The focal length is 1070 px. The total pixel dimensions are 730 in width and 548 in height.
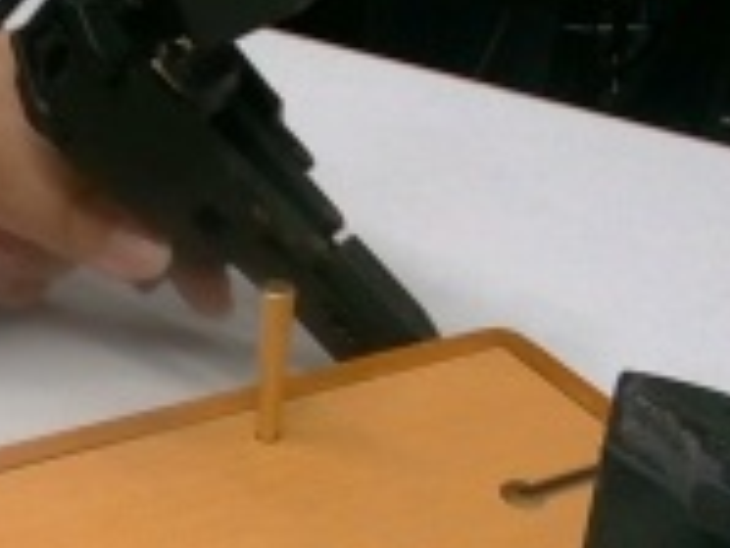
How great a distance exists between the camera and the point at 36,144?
0.277 meters

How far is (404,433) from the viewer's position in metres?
0.263

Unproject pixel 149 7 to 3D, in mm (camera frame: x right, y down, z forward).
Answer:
(-53, -66, 265)

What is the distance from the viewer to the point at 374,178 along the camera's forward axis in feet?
1.493

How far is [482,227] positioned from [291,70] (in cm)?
19.6

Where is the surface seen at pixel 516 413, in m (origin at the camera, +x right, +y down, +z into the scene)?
(0.035, 0.035, 0.274)

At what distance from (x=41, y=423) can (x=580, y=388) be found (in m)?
0.140

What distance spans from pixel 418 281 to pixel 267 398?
131 millimetres

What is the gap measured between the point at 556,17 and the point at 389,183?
1.600 m

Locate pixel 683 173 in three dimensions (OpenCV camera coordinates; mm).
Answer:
(123, -39, 482)

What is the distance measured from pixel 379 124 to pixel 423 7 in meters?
1.501

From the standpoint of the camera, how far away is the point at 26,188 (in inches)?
10.98

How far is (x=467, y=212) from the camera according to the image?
43.1 cm

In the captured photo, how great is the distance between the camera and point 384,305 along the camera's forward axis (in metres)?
0.297

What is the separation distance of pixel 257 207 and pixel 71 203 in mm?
51

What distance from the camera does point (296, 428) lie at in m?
0.259

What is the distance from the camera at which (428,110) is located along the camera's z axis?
536mm

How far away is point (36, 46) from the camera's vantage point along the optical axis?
264mm
